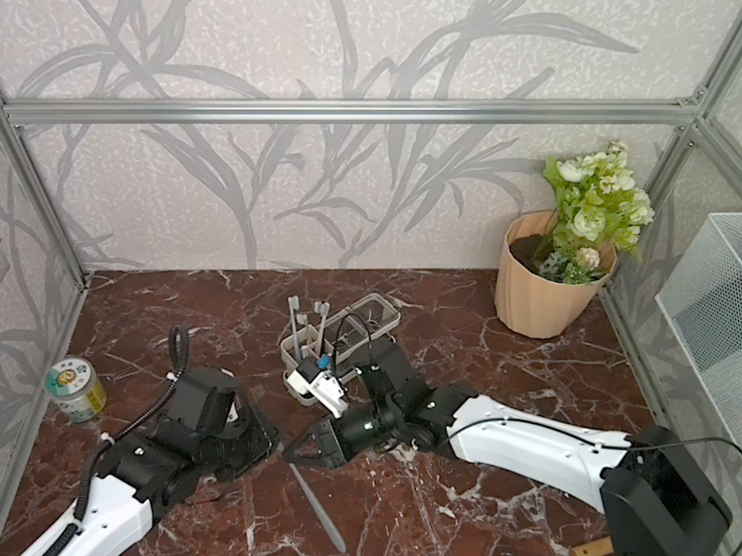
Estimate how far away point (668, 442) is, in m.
0.49
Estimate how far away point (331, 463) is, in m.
0.71
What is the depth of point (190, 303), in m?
1.18
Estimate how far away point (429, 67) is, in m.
0.93
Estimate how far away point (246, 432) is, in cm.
69.8
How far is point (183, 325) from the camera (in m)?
1.14
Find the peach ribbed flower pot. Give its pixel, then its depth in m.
(533, 303), 1.029 m
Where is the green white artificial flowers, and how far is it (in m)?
(601, 209), 0.933 m
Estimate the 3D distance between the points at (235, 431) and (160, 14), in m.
0.65
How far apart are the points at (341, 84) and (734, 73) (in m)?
0.63
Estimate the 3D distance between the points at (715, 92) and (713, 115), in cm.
4.5
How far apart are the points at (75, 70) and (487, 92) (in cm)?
69.5
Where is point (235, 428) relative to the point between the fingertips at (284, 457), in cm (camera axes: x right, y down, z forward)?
-5.4, -5.8, -9.3
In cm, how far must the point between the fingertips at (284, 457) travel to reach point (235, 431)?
12.6
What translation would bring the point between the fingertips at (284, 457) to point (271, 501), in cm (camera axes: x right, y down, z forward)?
-2.9, 10.2, 12.6
